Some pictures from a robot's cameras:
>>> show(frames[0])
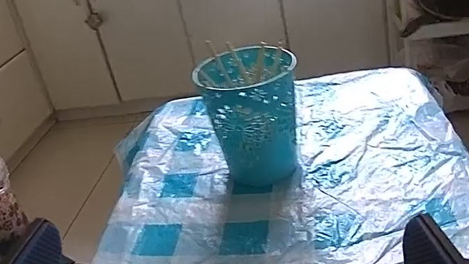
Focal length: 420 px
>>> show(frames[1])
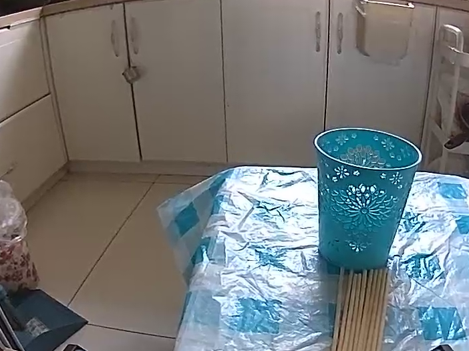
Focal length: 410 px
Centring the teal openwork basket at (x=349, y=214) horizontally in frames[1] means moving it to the left.
